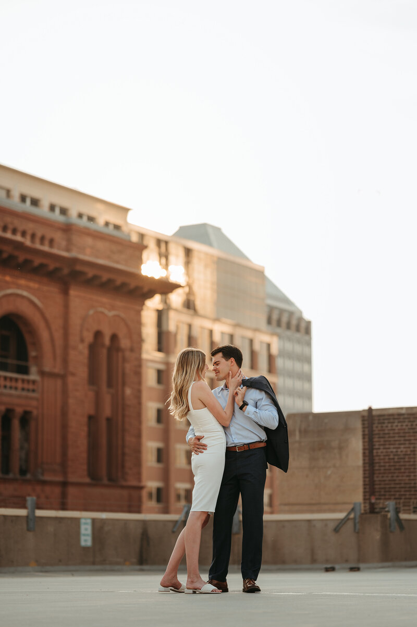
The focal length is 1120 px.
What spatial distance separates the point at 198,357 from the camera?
312 inches

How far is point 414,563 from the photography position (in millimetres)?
19438

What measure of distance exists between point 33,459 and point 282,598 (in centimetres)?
3847

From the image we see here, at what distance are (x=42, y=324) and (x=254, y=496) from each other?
3853 centimetres

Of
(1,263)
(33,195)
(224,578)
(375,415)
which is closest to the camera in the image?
(224,578)

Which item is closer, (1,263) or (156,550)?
(156,550)

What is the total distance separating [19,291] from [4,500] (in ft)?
26.8

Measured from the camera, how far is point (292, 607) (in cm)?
601

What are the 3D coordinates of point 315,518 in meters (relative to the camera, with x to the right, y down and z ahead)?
(1.97, 3.77, 20.61)

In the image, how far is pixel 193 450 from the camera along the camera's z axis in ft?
25.6

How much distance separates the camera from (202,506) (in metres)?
7.74

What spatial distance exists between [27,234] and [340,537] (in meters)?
27.5

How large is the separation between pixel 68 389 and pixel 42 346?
2156 millimetres

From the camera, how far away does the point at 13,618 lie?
5359 mm

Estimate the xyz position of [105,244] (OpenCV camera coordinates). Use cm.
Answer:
(-445, -295, 4803)

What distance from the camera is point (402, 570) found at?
16.6 metres

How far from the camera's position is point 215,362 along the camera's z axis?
790cm

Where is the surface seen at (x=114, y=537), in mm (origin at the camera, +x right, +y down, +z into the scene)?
(-1764, 4220, 21062)

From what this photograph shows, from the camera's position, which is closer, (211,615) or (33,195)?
(211,615)

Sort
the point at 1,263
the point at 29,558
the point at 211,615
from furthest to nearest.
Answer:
the point at 1,263, the point at 29,558, the point at 211,615

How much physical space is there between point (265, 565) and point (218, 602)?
14.4 m

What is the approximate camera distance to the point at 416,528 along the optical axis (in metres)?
20.4

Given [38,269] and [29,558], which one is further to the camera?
[38,269]
